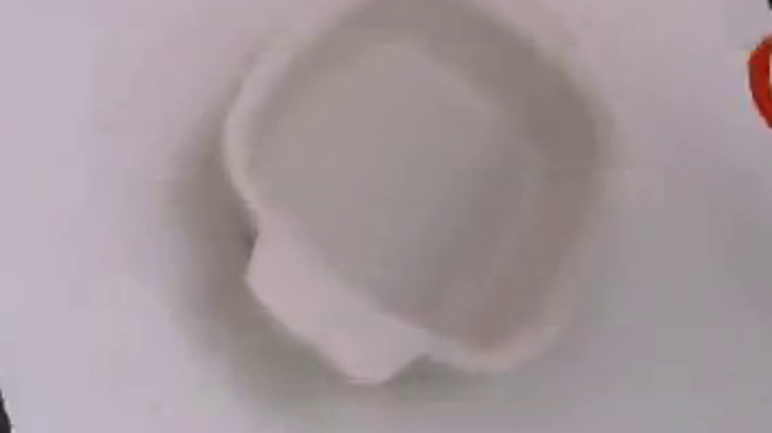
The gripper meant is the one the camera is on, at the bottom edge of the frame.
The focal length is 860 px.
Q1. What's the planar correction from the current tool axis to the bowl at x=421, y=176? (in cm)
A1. Left by 0.3 cm, down by 12.2 cm.

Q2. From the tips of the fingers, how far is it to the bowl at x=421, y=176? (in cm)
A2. 28.6 cm.

